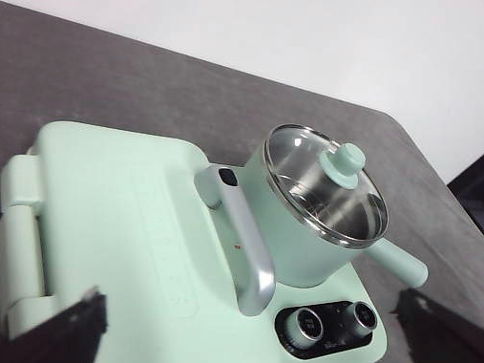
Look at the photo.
Tell me the distance from the camera to the mint-green knob at <343, 163>. Reply in plain English.
=> Around 0.422 metres.
The lid at <317, 173>, length end to end? Reply in plain English.
=> I'd guess 0.153 metres.
Roughly how far is the lid at <317, 173> from the mint-green knob at <343, 163> in the actual scene? Reply in plain English.
=> It's about 0.028 metres.
